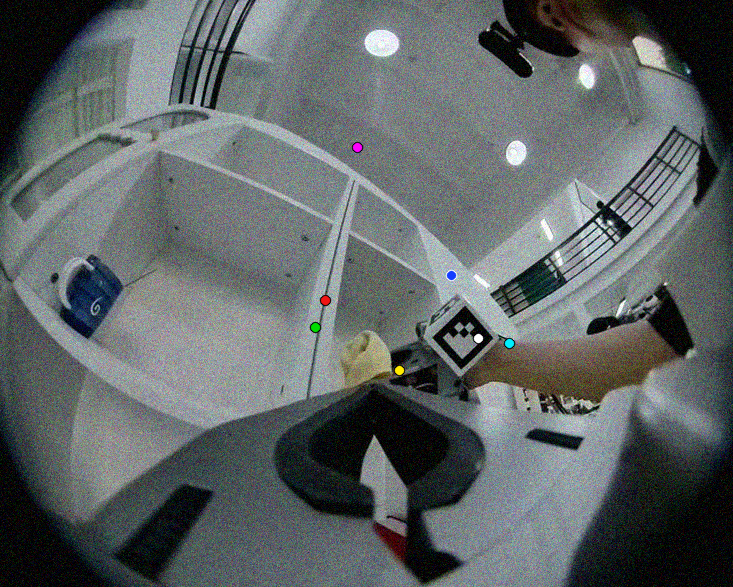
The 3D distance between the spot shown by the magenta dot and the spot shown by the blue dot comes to 318.2 cm.
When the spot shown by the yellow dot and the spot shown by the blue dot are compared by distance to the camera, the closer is the spot shown by the yellow dot.
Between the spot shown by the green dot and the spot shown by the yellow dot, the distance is 11.6 cm.
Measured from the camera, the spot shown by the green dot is 18.4 cm away.
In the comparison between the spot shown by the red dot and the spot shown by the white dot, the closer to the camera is the spot shown by the white dot.
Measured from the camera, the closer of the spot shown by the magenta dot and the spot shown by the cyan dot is the spot shown by the cyan dot.
